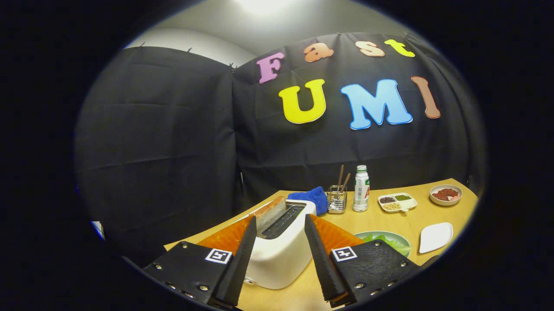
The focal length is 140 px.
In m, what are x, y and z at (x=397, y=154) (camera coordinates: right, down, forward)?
(0.594, -0.039, 0.540)

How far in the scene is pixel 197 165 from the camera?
78.5cm

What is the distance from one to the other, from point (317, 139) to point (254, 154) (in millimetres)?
453

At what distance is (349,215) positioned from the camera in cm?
45.6

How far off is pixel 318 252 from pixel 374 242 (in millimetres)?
40

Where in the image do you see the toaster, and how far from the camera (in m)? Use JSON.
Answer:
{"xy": [283, 250], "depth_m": 0.150}

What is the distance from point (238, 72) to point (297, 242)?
1.41 meters

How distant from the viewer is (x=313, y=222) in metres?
0.12

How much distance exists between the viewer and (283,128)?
0.84 meters

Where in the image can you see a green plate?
[404, 246]

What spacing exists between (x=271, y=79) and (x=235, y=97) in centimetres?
36.6

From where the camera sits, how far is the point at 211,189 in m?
0.85

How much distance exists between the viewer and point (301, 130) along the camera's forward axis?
0.79 metres

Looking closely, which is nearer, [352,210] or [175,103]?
[352,210]

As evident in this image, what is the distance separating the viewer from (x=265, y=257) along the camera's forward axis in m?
0.13

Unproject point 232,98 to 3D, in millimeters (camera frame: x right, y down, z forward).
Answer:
(-411, -613, 1044)

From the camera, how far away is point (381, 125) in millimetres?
561

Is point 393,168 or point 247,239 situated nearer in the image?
point 247,239

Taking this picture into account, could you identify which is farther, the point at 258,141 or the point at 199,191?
the point at 258,141
